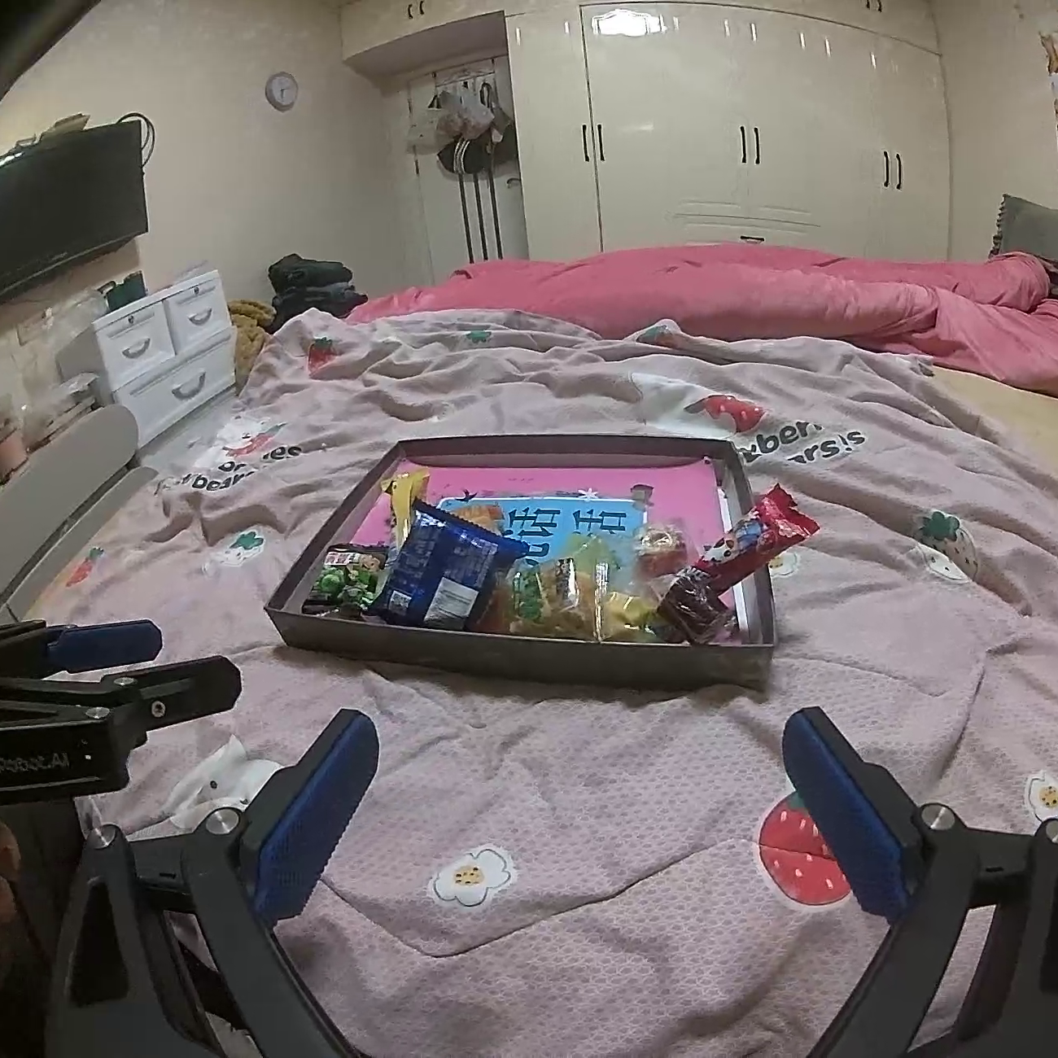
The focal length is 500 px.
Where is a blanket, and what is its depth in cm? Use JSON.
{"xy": [596, 872], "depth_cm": 17.8}
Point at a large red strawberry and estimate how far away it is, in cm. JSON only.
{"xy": [799, 861], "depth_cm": 16.4}
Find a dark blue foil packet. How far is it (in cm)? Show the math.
Pixel: (442, 578)
Endpoints: (430, 627), (472, 523)
Apparent size = √((472 - 430)² + (627 - 523)²) = 112 px
True size ≈ 6.1 cm
Distance = focal length × true size / apparent size = 500 × 6.1 / 112 = 27.2 cm
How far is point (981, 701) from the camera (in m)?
0.207
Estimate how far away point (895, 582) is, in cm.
29.5
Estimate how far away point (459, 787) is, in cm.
21.7
